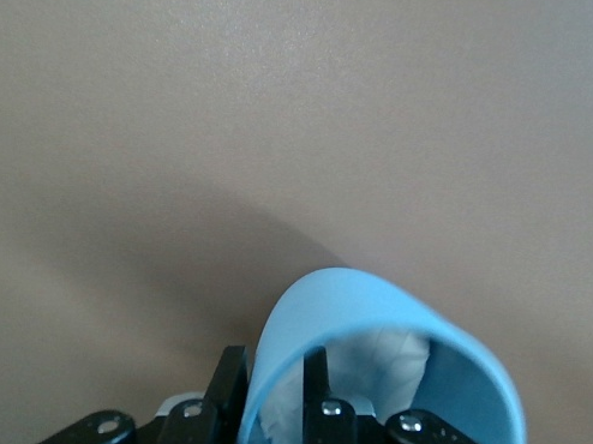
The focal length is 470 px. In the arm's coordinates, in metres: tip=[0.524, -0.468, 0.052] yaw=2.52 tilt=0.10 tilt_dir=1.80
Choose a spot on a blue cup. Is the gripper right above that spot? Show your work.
Blue cup: pixel (466, 388)
Spot straight below the gripper: (274, 371)
Error right in the image: about 0.078 m
Error up in the image: about -0.022 m
Image right, in the arm's axes = (cos(yaw), sin(yaw)) = (cos(2.52), sin(2.52)) = (-0.813, 0.582)
Image up, in the arm's axes = (-sin(yaw), cos(yaw)) = (-0.582, -0.813)
Move = error right * image right + error up * image up = 0.078 * (-0.813, 0.582) + (-0.022) * (-0.582, -0.813) = (-0.051, 0.063) m
Target = tip + move = (0.524, -0.468) + (-0.051, 0.063) = (0.473, -0.405) m
Length of the move = sqrt((-0.051)^2 + 0.063^2) = 0.081 m
Lined up (within 0.02 m)? 0.081 >= 0.02, so no
